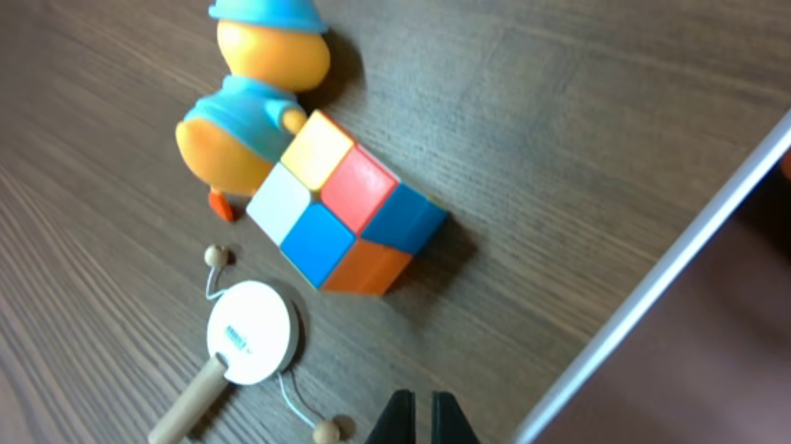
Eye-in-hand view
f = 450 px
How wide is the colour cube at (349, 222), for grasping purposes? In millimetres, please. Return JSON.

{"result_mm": 65}

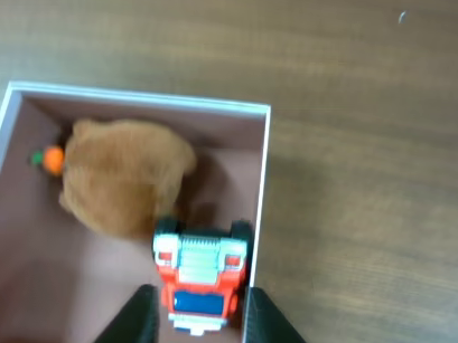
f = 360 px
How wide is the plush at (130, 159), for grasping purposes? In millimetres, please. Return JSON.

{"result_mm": 88}

